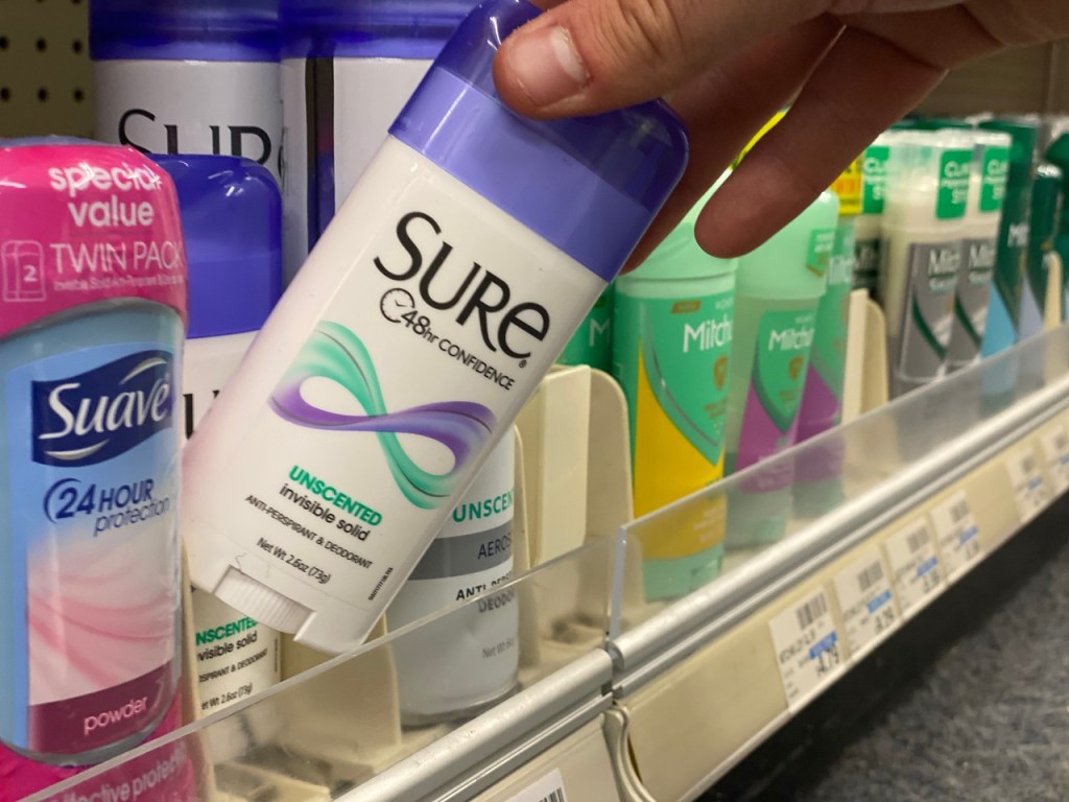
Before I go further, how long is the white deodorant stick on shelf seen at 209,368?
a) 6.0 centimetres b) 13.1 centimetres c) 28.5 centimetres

b

